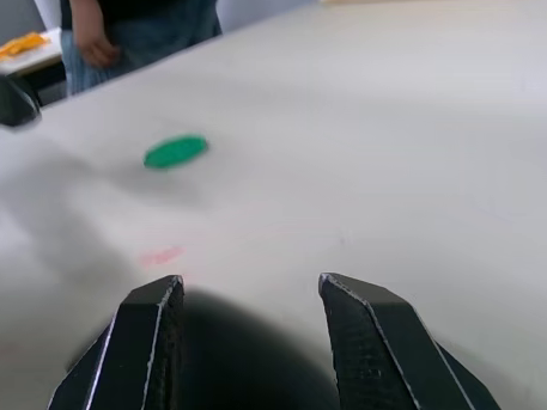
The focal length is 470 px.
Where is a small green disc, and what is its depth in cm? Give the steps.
Location: (175, 151)
Edge pixels: (143, 161), (206, 142)
Size in the image = sqrt((206 - 143)^2 + (161 - 142)^2) = 66 px
Real size: about 5.1 cm
Depth = focal length * real size / size in the image = 470 * 5.1 / 66 = 36.3 cm
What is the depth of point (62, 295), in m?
0.237
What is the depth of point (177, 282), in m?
0.092
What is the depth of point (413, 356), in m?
0.066
